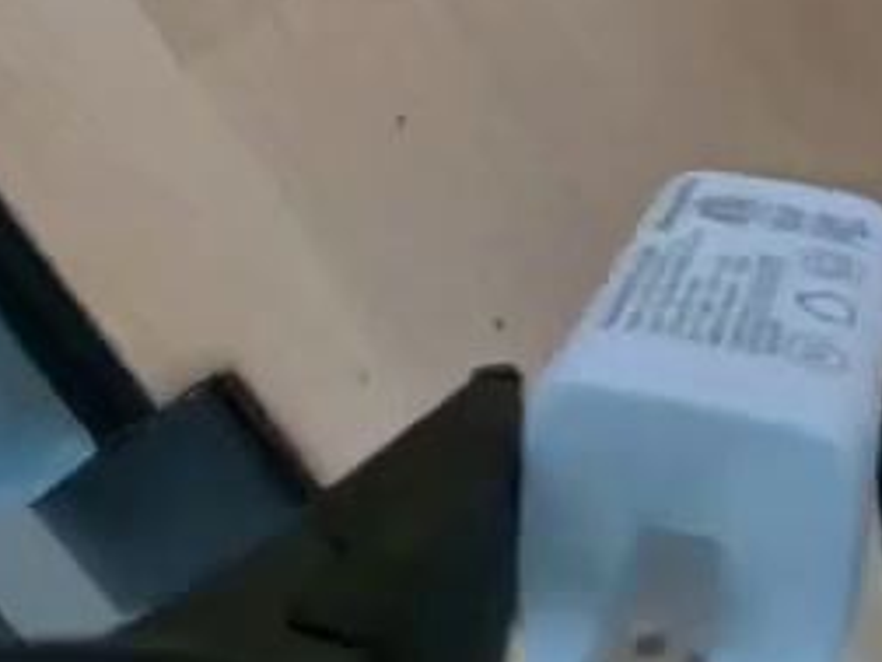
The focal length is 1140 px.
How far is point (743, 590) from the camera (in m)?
0.084
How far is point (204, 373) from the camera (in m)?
0.168
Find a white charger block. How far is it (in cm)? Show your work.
Pixel: (708, 390)
Endpoints: (525, 453), (872, 496)
Apparent size = √((872 − 525)² + (496 − 453)²) = 350 px
True size ≈ 2.6 cm
Depth = focal length × true size ÷ apparent size = 1140 × 2.6 ÷ 350 = 8.5 cm
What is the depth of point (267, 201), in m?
0.150
